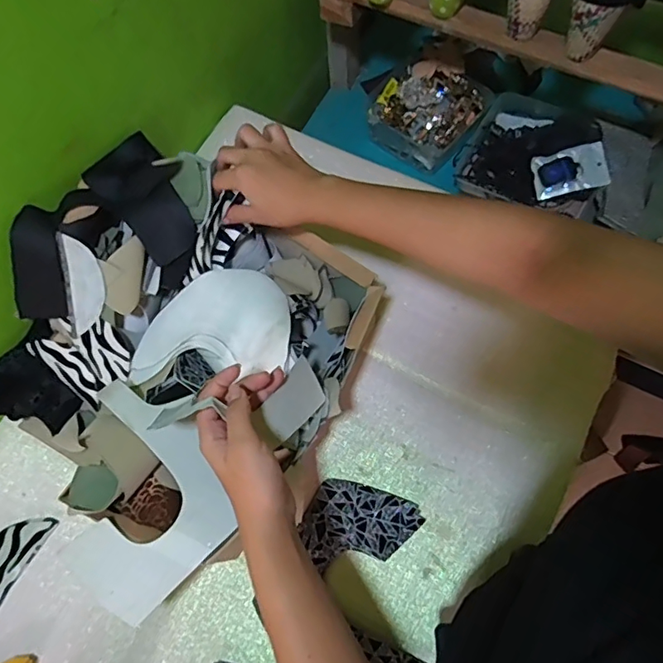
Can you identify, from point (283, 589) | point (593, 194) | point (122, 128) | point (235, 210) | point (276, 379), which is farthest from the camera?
point (593, 194)

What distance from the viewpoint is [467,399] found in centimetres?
60.7

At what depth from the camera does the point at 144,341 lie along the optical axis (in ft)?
1.816

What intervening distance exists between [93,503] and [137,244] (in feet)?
0.829

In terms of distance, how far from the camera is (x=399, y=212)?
0.443m

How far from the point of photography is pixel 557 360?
0.610 meters

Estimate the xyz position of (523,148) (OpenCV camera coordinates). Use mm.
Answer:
(295, -281, 805)

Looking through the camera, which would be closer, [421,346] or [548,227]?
[548,227]

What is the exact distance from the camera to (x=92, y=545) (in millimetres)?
459

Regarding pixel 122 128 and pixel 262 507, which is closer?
pixel 262 507

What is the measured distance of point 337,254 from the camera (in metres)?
0.556

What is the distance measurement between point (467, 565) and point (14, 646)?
1.545ft

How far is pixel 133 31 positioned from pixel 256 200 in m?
0.249

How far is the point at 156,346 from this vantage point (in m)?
0.546

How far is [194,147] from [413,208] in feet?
1.343

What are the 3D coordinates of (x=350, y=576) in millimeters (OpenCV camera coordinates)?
(20, 255, 545)

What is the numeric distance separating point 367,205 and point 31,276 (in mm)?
354

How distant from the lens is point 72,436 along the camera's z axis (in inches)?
21.17

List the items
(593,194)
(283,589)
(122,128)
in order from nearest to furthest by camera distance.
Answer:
(283,589)
(122,128)
(593,194)

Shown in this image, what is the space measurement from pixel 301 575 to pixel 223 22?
2.151ft

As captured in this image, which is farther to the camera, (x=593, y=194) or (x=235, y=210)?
(x=593, y=194)

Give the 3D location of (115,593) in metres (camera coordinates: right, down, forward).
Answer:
(-0.186, 0.226, 0.451)

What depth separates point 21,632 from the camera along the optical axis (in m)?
0.540
